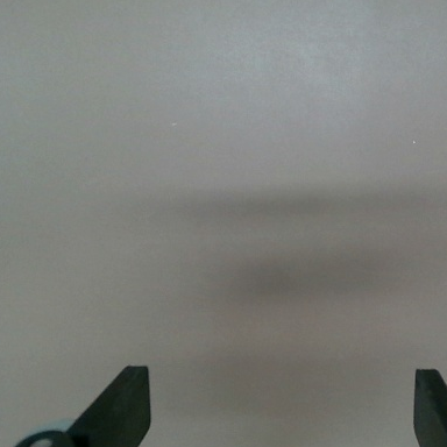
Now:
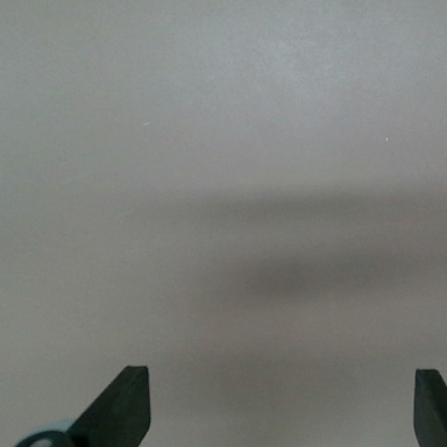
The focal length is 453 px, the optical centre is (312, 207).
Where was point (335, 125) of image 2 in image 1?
[363, 127]
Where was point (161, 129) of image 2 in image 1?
[188, 130]
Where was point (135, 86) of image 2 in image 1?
[164, 87]
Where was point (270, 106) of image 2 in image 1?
[298, 108]
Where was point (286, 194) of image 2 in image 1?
[313, 196]
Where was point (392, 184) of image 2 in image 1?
[418, 187]
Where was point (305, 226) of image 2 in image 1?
[331, 228]
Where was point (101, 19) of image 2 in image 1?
[131, 19]
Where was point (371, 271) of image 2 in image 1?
[396, 273]
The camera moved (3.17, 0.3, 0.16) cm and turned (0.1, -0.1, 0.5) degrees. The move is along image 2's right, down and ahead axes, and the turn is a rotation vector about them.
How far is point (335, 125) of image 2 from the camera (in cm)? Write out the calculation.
Same point in image 1: (363, 127)
Lens distortion: small
With the camera's turn undone = (363, 127) rotated by (-0.1, 0.1, -0.5) degrees = (363, 127)
Disparity in x = 363 - 335 = 28 px
Pixels from centre = 363 - 312 = 51 px
Depth = (focal length × move right - pixels from centre × move ahead) / disparity = (453 × 3.17 - 51 × 0.16) / 28 = (1436.01 - 8.16) / 28 = 1427.85 / 28 = 51.0 cm
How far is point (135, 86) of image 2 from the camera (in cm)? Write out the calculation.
Same point in image 1: (164, 87)
Lens distortion: small
With the camera's turn undone = (164, 87) rotated by (-0.1, 0.1, -0.5) degrees = (164, 89)
Disparity in x = 164 - 135 = 29 px
Pixels from centre = 164 - 312 = -148 px
Depth = (focal length × move right - pixels from centre × move ahead) / disparity = (453 × 3.17 - (-148) × 0.16) / 29 = (1436.01 - (-23.68)) / 29 = 1459.69 / 29 = 50.3 cm
